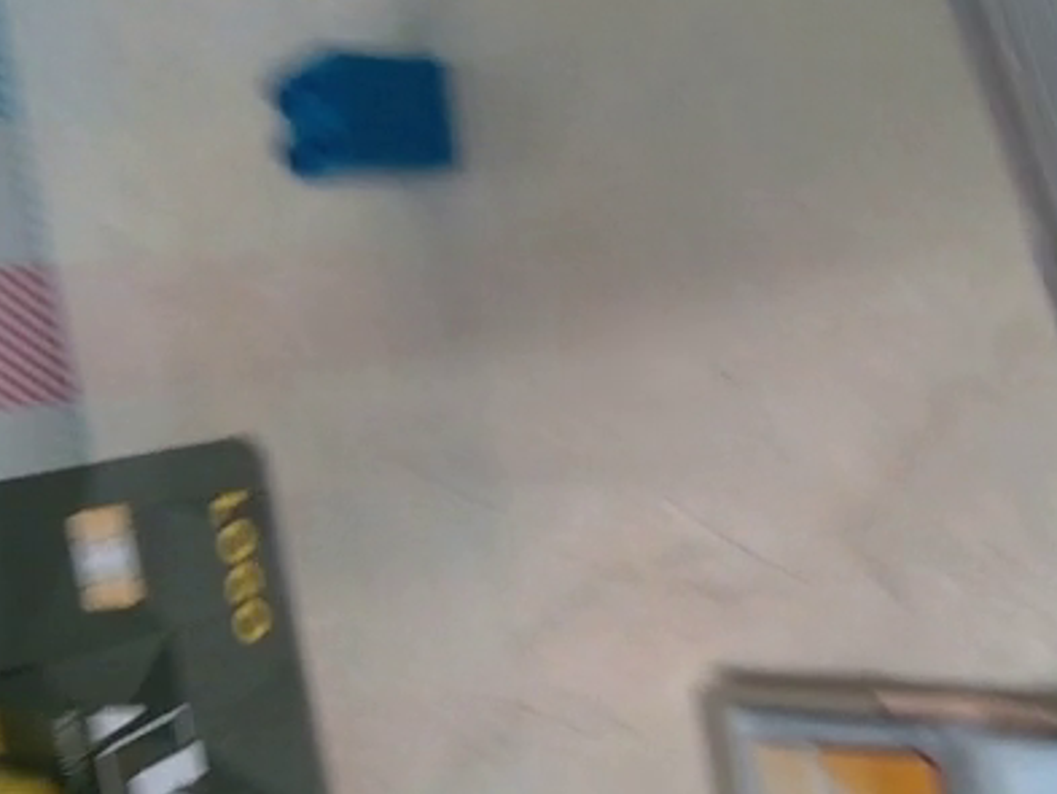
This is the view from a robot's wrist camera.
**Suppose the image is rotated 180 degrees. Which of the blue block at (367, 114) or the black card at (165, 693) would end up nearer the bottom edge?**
The blue block.

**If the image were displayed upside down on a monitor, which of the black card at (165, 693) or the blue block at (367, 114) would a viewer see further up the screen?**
The black card.

